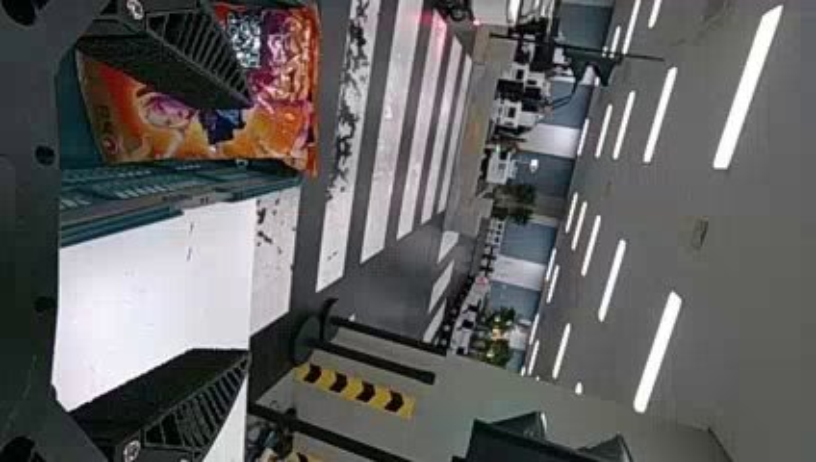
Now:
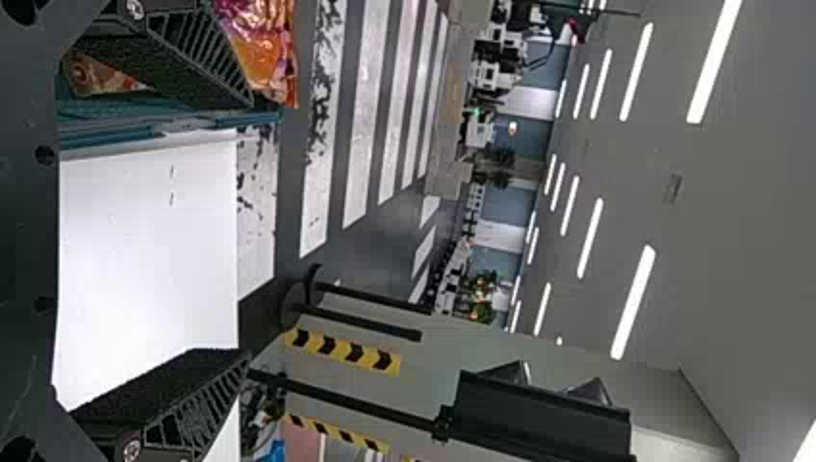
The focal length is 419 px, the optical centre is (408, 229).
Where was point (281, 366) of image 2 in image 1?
[291, 403]
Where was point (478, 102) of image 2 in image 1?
[499, 139]
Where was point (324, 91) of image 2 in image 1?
[348, 129]
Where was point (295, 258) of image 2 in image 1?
[311, 292]
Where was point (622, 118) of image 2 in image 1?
[646, 160]
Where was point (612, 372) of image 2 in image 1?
[635, 427]
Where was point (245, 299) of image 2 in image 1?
[259, 332]
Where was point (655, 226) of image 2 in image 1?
[680, 273]
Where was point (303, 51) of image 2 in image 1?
[329, 91]
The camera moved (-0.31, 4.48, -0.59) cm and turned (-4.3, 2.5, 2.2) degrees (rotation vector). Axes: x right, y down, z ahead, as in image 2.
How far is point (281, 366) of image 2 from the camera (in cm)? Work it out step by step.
In image 1: (291, 403)
Lens distortion: small
Without the rotation = (291, 403) rotated by (4.3, -2.5, -2.2) degrees = (281, 374)
Shift in y = 374 - 366 = 8 px, too small to triangulate
Depth ≈ 278.6 cm
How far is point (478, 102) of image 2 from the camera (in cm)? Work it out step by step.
In image 1: (499, 139)
Lens distortion: small
Without the rotation = (499, 139) rotated by (4.3, -2.5, -2.2) degrees = (477, 103)
Shift in x = 477 - 478 = -1 px, too small to triangulate
Depth ≈ 956.5 cm
